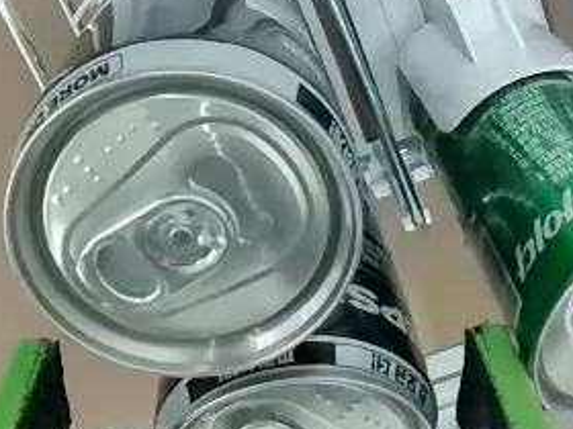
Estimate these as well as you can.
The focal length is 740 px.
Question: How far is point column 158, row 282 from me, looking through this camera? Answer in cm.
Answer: Close to 11.3 cm.

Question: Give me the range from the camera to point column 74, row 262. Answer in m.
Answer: That's 0.110 m.

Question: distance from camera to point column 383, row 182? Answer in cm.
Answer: Point column 383, row 182 sits about 26.8 cm away.

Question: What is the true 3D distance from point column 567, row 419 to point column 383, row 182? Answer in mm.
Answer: ~165 mm

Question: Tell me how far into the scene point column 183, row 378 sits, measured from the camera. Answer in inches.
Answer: About 5.2 in from the camera.

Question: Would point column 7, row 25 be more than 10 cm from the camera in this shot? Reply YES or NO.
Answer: YES

